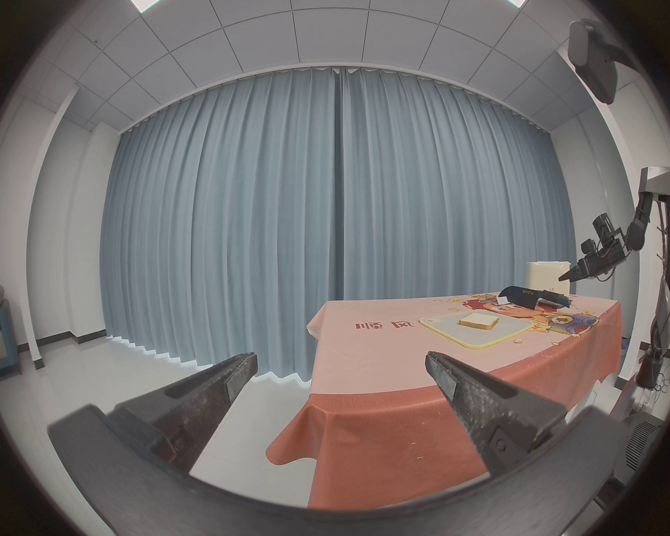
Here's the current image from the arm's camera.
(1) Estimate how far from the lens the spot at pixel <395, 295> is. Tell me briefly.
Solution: Roughly 1.25 m.
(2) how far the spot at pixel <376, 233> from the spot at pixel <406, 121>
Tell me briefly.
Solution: It's about 1.08 m.
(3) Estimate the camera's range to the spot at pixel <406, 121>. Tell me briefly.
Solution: 1.26 m.
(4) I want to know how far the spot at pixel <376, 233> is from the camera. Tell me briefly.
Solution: It's roughly 1.23 m from the lens.
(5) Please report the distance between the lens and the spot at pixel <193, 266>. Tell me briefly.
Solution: 1.19 m or so.
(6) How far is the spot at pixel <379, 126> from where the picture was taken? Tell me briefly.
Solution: 1.26 m, roughly.
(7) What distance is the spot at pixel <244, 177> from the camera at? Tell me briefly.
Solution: Roughly 1.22 m.
